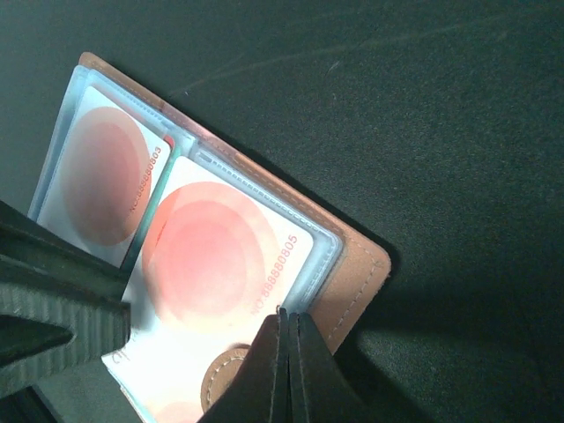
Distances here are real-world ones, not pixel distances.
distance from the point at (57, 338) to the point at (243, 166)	8.0 cm
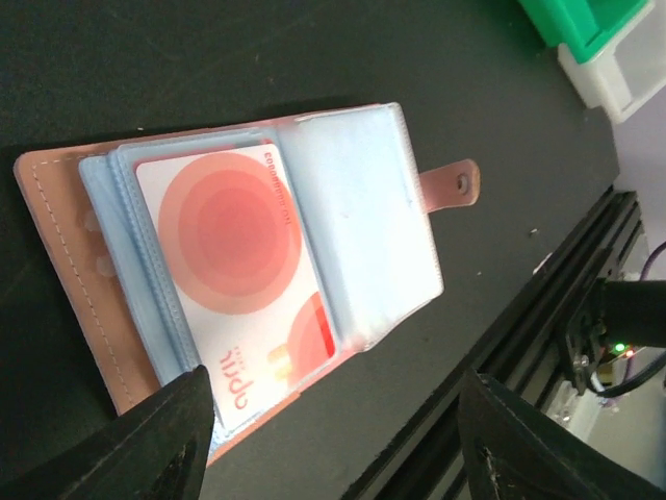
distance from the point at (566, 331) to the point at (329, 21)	29.9 cm
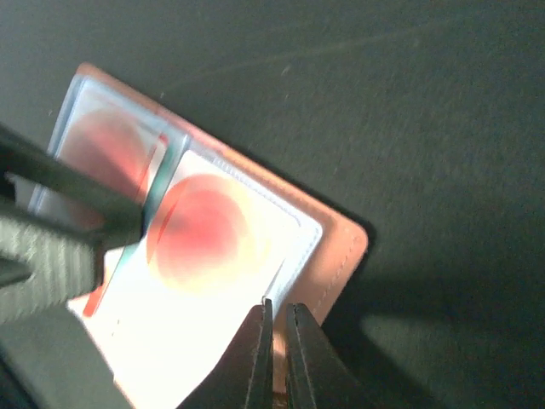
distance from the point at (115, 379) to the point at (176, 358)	4.5 cm
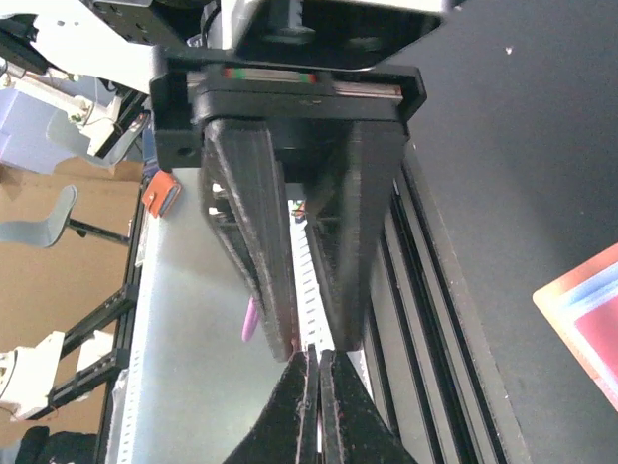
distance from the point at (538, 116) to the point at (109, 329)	77.5 cm
